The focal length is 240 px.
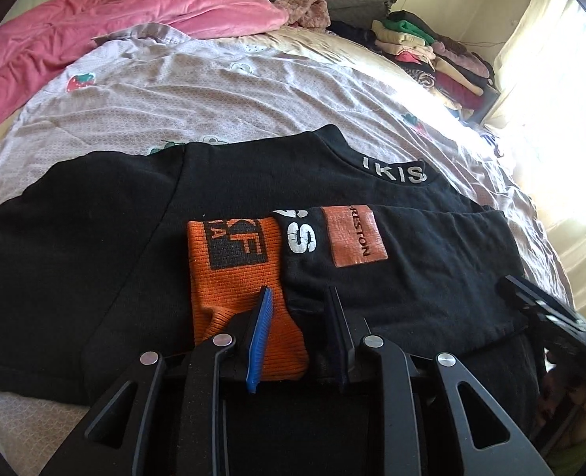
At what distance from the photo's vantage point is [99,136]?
0.149 m

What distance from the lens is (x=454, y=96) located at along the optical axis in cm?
123.9

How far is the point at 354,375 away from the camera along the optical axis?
0.064 metres

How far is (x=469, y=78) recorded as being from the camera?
1144mm

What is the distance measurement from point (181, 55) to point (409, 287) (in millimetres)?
398

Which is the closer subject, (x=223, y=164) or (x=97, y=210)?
(x=97, y=210)

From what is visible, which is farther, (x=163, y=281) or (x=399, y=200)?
(x=399, y=200)

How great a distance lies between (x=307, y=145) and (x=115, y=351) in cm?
18.4

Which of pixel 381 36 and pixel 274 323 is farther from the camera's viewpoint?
pixel 381 36

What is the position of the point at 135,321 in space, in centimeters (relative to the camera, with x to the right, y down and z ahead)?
(-7.0, 3.7, 8.7)

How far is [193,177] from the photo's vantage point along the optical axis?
0.455 ft

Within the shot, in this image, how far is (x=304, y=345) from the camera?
0.103 metres

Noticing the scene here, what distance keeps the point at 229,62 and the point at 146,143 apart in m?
0.204

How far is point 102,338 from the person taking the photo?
7.4 centimetres

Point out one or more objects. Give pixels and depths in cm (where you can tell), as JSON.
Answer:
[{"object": "pink blanket", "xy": [79, 36]}, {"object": "orange knit cuff", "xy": [233, 269], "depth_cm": 11.3}, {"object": "bed sheet", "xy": [217, 95], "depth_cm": 22.4}, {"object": "black shirt", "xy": [98, 238], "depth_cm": 10.0}]

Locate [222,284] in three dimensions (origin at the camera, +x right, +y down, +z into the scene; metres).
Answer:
(-0.033, 0.021, 0.108)

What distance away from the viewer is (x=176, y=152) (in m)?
0.147

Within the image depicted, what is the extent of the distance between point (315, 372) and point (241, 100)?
0.834ft
